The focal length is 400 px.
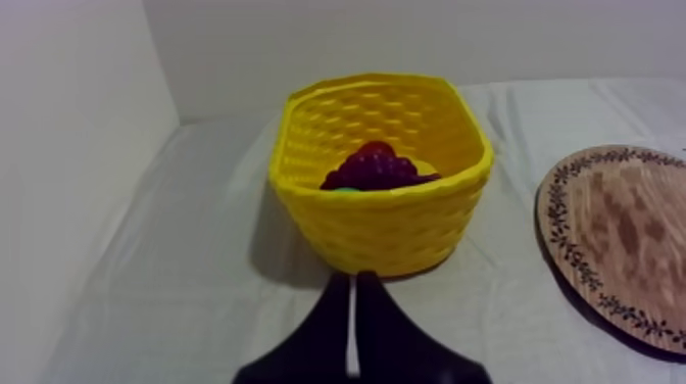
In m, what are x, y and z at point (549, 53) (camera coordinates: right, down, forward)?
(0.377, -0.259, 0.615)

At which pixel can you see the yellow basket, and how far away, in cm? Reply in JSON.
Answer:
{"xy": [379, 230], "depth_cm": 31.1}

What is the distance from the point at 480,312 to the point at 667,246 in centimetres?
22.3

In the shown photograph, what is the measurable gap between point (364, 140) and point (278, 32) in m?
0.277

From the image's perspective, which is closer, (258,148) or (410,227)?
(410,227)

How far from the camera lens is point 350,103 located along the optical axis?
0.477 metres

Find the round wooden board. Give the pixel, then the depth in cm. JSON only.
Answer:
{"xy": [624, 241], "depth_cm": 32.4}

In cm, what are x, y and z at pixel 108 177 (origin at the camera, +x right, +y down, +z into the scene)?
(-33.4, -2.6, 49.3)

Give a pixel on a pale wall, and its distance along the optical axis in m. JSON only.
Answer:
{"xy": [71, 153], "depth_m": 0.417}

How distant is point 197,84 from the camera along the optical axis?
0.683 metres

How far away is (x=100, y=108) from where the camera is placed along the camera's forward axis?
18.85 inches

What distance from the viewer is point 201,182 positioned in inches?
21.82

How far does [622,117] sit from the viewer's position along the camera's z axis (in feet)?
1.653

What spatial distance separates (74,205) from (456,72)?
63.3 cm

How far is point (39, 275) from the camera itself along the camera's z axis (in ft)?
1.109

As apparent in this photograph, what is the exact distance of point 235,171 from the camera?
558 mm

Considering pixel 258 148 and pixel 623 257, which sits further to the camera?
pixel 258 148

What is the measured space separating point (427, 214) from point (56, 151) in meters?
0.431

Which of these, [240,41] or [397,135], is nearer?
[397,135]

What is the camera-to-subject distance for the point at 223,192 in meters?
0.521
